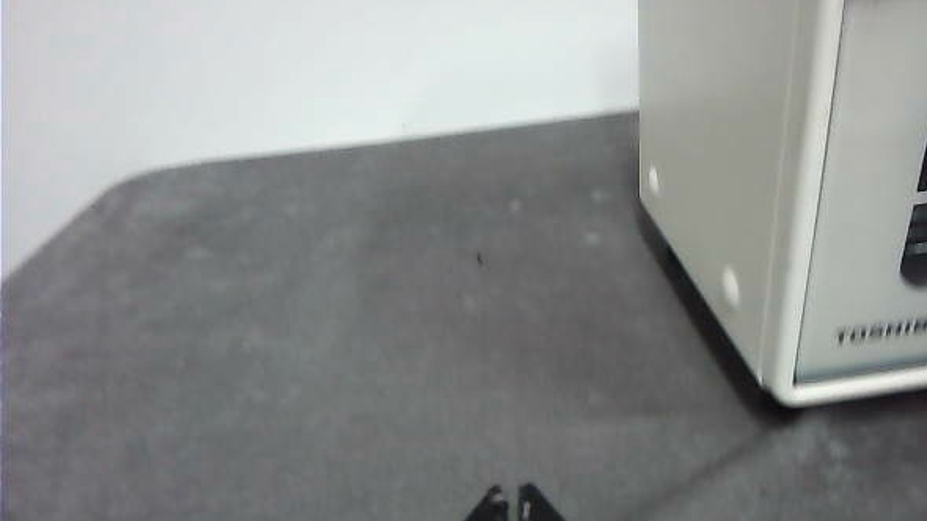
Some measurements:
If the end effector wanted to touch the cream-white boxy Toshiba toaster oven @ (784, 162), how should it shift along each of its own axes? right 8.6 centimeters; up 4.4 centimeters; forward 11.8 centimeters
